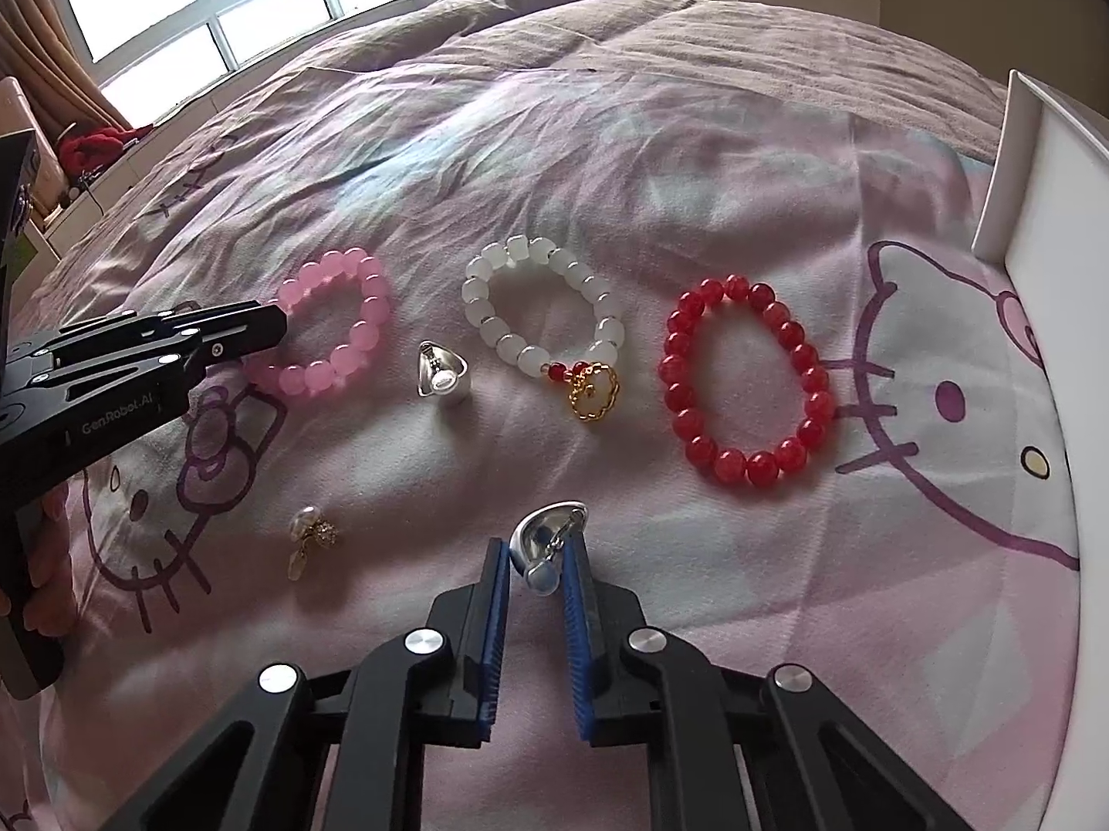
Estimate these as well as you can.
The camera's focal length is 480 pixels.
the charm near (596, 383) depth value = 15 cm
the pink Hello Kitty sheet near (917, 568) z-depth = 9 cm
